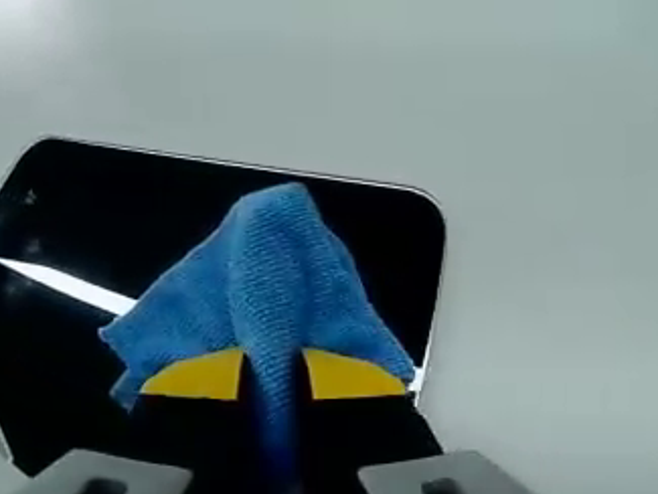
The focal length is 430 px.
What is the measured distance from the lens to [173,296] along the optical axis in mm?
129

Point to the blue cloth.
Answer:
[258, 286]

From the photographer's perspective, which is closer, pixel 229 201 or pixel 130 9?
pixel 229 201

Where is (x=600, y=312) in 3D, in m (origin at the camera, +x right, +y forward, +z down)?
(0.107, 0.142, 0.031)

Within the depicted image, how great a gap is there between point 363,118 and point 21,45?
32.2cm

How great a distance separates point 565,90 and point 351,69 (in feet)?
0.40

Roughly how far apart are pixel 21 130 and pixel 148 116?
104mm

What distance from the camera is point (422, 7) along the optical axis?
0.24 meters

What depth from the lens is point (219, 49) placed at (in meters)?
0.23

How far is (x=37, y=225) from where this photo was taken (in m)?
0.17

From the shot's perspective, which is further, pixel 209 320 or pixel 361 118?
pixel 361 118

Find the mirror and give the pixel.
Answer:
(84, 280)

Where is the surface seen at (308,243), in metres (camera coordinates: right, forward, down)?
(-0.006, 0.126, -0.001)

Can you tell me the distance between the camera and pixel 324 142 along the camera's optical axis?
0.19 meters

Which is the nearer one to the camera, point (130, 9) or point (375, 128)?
point (375, 128)

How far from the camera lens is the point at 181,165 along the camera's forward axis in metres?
0.18

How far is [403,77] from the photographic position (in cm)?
20.6

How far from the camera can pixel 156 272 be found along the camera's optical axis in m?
0.16

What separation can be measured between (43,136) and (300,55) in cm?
16.7
